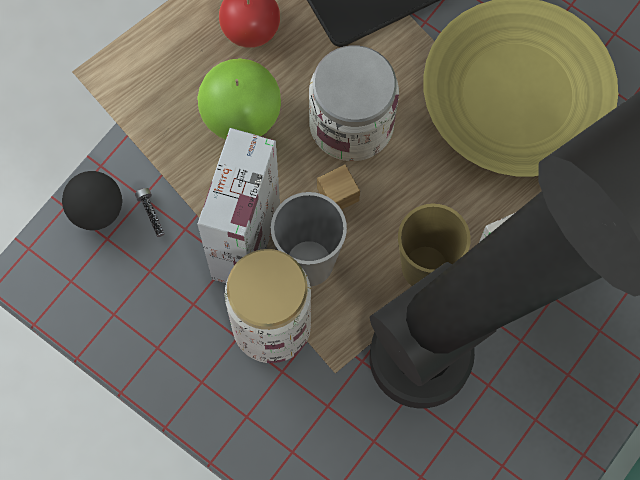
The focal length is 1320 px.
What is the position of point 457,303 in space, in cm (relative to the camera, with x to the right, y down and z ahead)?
(9.2, 4.3, 88.5)

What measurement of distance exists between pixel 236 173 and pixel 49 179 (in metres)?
1.055

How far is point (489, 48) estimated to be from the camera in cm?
133.3

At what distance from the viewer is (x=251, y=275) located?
112.0 centimetres

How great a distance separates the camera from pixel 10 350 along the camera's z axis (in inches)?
79.54

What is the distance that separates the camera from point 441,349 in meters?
1.044

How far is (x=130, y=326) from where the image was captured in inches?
49.21

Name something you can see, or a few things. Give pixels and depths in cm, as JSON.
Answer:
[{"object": "block", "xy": [339, 187], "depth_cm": 125.9}]

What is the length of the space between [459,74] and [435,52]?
1.34 inches

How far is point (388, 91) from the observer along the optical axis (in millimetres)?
1216

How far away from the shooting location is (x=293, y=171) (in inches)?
51.06

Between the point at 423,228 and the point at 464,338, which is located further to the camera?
the point at 423,228

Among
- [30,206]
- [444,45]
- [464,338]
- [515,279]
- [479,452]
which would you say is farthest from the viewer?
[30,206]

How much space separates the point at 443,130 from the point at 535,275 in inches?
23.15

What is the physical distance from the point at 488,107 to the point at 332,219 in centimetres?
22.5

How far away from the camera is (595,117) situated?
1.298 meters

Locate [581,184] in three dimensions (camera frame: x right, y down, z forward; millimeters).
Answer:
(109, -23, 547)

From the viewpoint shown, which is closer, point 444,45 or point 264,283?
point 264,283
